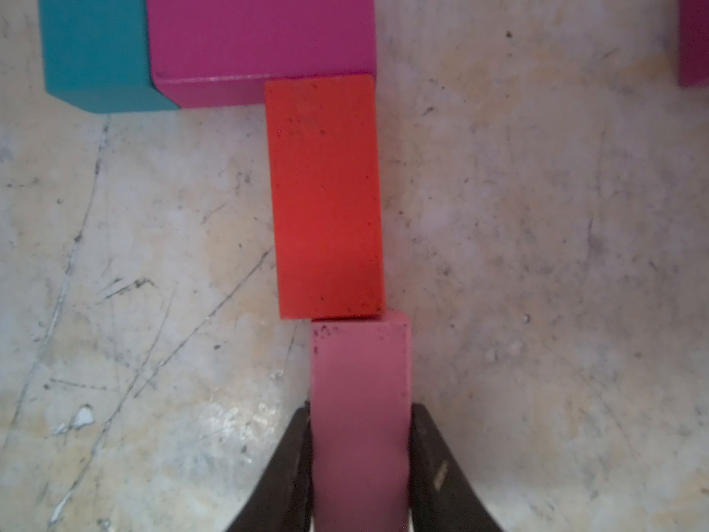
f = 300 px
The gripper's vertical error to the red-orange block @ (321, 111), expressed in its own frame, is nine centimetres up.
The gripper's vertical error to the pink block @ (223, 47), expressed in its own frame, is ten centimetres up.
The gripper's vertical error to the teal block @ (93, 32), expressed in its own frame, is ten centimetres up.
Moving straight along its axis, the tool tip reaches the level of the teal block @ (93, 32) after three centimetres.
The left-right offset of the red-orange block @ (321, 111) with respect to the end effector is one centimetre to the left.
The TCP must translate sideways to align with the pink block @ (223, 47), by four centimetres to the left.
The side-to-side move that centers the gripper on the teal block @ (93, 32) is seven centimetres to the left.
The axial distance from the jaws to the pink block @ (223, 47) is three centimetres.
